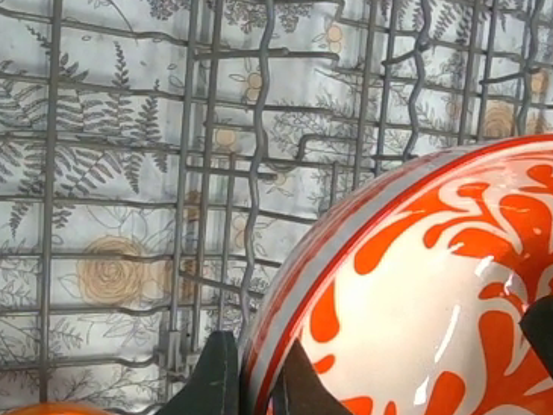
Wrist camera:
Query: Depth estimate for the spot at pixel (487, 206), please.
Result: Approximately 0.160 metres.
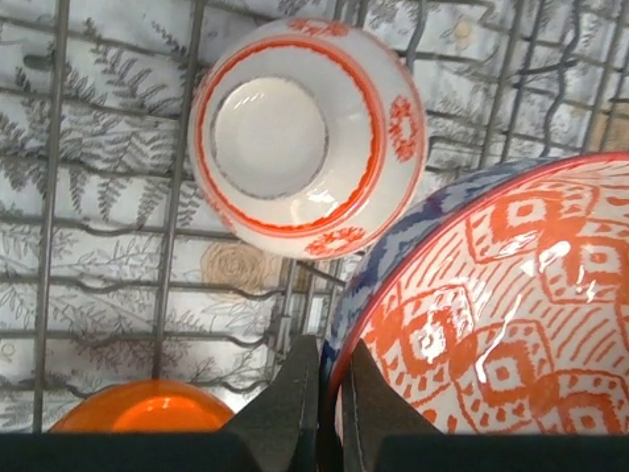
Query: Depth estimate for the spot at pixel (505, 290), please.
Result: Approximately 0.172 metres.
